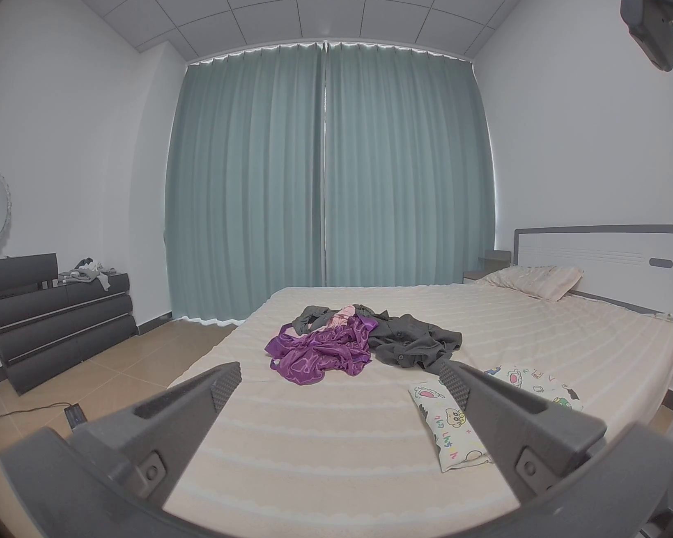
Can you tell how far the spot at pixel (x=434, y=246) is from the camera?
Around 182 cm.
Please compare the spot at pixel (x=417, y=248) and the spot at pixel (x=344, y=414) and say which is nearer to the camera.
The spot at pixel (x=344, y=414).
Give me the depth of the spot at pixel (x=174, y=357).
Around 127 cm.
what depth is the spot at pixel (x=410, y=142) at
Around 170 cm.
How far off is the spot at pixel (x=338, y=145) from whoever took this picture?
Around 169 cm.
